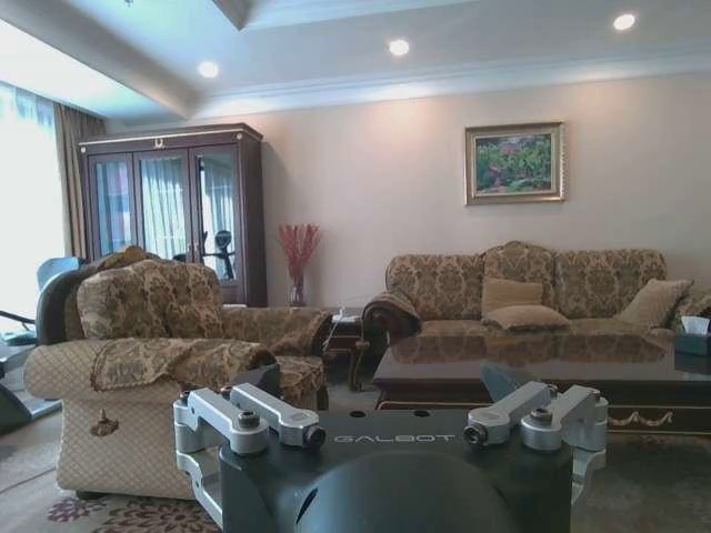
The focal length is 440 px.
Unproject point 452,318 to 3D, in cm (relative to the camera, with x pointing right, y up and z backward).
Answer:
(76.7, -36.4, -349.7)

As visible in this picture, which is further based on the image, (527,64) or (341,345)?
(527,64)

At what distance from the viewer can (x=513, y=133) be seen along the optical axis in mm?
3718

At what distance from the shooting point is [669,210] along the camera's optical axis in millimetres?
3540

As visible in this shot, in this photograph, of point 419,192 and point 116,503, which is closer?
point 116,503

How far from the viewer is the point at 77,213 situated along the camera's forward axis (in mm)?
4014

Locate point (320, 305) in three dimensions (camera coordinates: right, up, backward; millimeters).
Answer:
(-329, -305, -4005)

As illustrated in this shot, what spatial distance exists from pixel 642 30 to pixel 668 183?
1195 mm

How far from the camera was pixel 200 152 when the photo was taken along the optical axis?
377.1 cm

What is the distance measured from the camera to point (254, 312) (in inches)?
103.50

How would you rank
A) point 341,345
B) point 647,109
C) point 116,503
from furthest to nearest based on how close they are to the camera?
point 647,109, point 341,345, point 116,503

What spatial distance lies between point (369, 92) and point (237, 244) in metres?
1.800

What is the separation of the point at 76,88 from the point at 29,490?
9.756ft

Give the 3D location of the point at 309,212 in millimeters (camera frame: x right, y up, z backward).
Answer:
(-437, 555, -4065)

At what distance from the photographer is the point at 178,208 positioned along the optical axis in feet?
12.675

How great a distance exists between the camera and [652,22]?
3133mm

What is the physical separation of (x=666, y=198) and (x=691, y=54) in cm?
114.6

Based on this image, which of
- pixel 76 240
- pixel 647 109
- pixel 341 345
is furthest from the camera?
pixel 76 240

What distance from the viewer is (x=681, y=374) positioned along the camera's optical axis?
161.6cm

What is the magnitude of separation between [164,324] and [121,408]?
440 mm

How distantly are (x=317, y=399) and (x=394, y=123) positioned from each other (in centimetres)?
255.7

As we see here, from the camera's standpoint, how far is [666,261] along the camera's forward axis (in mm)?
3559

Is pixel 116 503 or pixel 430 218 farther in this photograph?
pixel 430 218
